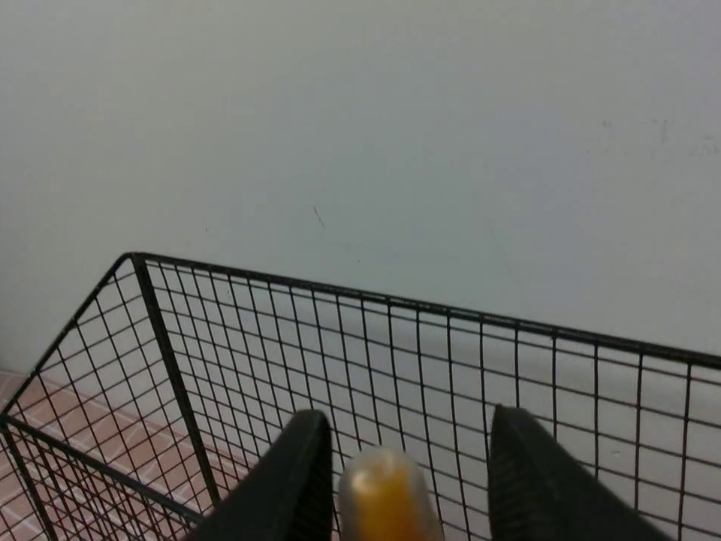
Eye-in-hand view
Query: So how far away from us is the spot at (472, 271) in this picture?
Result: 0.351m
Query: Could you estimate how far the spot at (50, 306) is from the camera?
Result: 0.666m
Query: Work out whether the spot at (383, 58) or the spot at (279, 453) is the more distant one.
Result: the spot at (383, 58)
